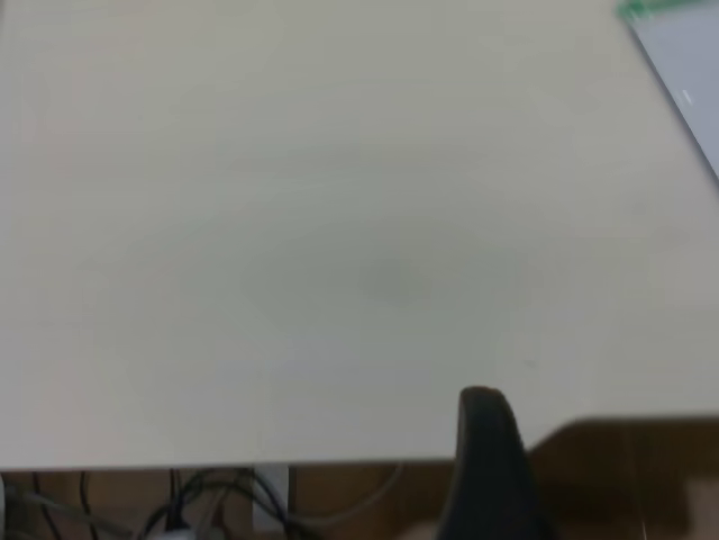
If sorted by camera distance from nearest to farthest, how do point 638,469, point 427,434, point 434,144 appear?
1. point 427,434
2. point 434,144
3. point 638,469

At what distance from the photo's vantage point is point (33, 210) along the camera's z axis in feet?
1.734

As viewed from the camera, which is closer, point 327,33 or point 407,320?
point 407,320

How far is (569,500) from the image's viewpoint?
1209mm

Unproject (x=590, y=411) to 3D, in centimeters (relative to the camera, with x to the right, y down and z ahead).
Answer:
(14.5, 8.7, 45.1)

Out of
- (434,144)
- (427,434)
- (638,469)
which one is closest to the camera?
(427,434)

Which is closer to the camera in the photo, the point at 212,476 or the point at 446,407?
the point at 446,407

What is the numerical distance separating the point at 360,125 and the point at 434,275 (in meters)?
0.140

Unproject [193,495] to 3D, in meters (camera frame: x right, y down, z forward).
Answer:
(-0.302, 0.379, 1.209)

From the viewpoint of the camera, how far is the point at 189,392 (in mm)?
469

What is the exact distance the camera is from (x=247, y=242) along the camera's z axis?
20.08 inches

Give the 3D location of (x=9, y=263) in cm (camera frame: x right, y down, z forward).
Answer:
(-26.3, -1.1, 51.2)

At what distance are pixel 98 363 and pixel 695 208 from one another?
438 millimetres

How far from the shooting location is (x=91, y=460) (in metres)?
0.454

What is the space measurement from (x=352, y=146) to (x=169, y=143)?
0.145 meters

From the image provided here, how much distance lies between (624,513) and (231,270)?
974 millimetres

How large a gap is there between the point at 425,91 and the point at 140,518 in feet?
3.257

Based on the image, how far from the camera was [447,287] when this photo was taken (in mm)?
489

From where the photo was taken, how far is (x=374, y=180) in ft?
1.723

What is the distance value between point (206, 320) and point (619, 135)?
339mm

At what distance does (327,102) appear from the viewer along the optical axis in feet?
1.817

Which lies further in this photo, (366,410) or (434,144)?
(434,144)

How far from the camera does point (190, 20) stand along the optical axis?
1.942ft
